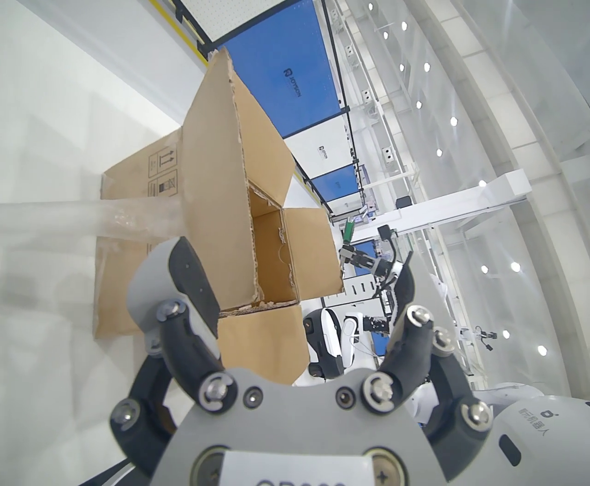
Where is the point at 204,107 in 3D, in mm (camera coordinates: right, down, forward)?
(-99, -140, 220)

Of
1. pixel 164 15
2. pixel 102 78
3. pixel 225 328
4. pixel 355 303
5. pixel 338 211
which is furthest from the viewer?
pixel 338 211

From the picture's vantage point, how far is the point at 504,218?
5814 millimetres

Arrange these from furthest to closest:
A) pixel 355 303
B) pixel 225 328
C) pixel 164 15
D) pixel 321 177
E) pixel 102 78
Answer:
pixel 321 177 > pixel 355 303 > pixel 164 15 > pixel 102 78 > pixel 225 328

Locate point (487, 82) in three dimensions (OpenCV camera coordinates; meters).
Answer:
(4.327, -3.753, 4.708)

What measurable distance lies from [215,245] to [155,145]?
201 mm

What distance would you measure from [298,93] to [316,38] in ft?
2.02

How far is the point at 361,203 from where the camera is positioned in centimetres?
604.9

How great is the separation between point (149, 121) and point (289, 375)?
0.55 m

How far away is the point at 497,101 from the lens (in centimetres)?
469.6

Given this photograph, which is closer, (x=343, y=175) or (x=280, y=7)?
(x=280, y=7)

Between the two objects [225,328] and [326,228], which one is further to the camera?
[326,228]

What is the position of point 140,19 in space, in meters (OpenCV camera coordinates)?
(-1.053, -1.463, 1.291)

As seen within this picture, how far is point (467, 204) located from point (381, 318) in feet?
16.66

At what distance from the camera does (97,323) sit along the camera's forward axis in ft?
0.87

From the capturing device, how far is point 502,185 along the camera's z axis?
5.24m

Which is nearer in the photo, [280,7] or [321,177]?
[280,7]

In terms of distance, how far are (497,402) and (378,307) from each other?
2773mm

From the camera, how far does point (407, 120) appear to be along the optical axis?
6416 millimetres

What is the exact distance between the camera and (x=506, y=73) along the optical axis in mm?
4437

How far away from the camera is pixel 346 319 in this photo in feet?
7.81

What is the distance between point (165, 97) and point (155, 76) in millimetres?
134

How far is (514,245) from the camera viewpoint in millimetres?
5565
